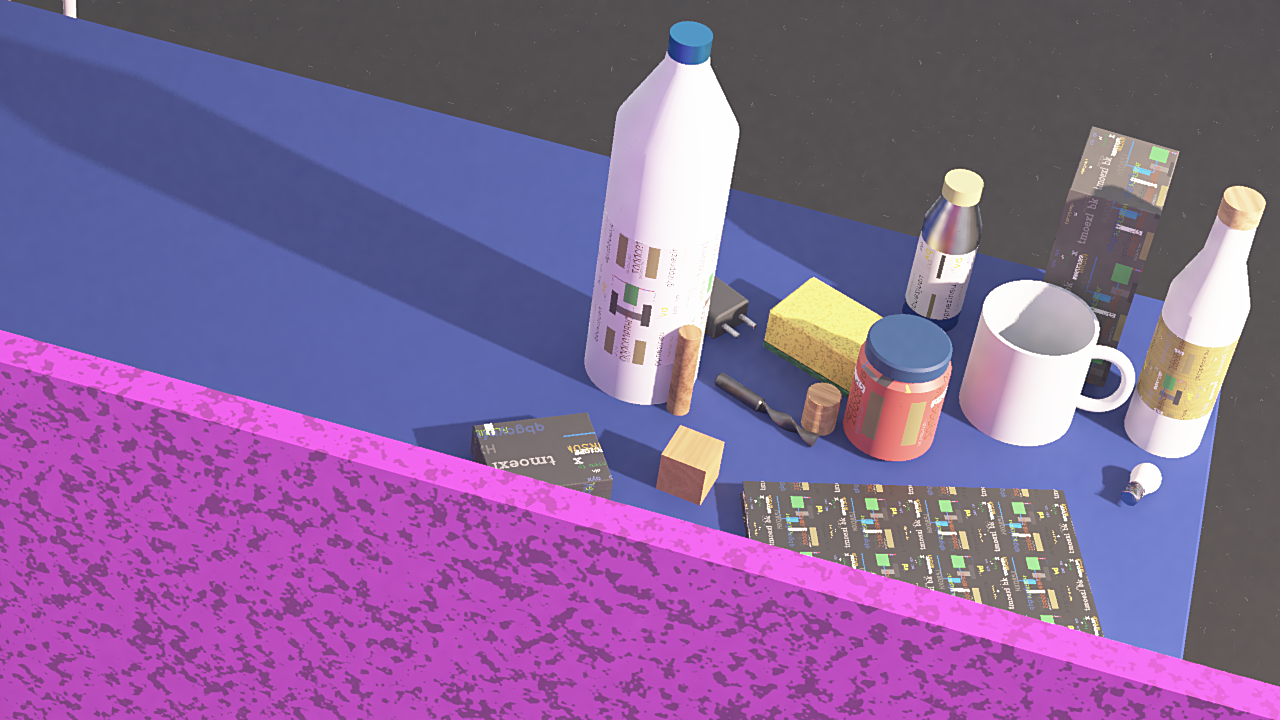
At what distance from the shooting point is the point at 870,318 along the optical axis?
6.209ft

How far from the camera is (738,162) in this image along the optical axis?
322.2 centimetres

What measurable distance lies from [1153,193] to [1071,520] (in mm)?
255

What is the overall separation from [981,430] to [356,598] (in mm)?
798

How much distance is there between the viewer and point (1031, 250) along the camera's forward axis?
10.347 feet

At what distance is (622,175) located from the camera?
1.725m

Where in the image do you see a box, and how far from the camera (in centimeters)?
(546,452), 176.0 centimeters

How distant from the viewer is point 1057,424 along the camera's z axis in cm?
185.8

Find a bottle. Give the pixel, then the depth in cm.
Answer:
(661, 220), 172.9 cm

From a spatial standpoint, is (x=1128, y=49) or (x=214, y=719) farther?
(x=1128, y=49)

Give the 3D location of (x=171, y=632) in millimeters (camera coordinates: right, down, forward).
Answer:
(-238, 139, 1237)

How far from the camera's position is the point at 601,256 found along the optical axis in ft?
5.880

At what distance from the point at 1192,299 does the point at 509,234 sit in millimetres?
552

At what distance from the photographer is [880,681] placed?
1.118 metres

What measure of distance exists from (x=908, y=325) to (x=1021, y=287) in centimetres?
11.7

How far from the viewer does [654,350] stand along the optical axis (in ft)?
5.946

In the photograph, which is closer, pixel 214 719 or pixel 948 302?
pixel 214 719

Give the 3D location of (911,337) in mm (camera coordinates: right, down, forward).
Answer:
(200, -17, 1794)

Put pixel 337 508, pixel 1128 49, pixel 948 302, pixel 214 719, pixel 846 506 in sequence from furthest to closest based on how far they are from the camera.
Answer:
pixel 1128 49 > pixel 948 302 > pixel 846 506 > pixel 214 719 > pixel 337 508
